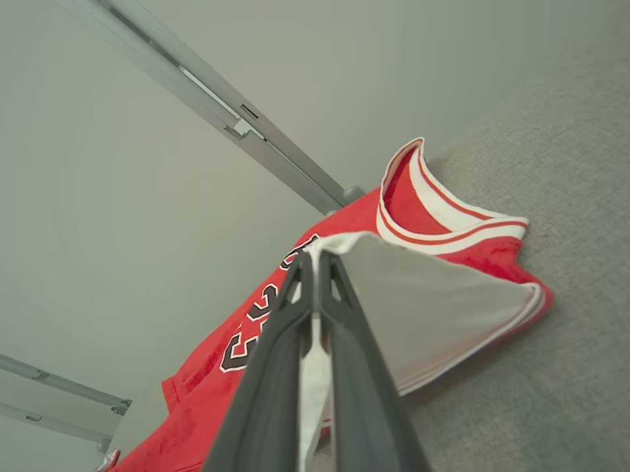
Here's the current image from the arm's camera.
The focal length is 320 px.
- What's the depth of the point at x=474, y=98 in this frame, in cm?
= 56.9
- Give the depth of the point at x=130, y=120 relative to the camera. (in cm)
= 52.5
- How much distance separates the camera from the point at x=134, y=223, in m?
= 0.643
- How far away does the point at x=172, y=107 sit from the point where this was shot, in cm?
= 52.2
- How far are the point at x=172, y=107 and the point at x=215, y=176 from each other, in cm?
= 13.7
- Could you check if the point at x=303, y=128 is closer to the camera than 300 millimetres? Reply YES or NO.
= NO.
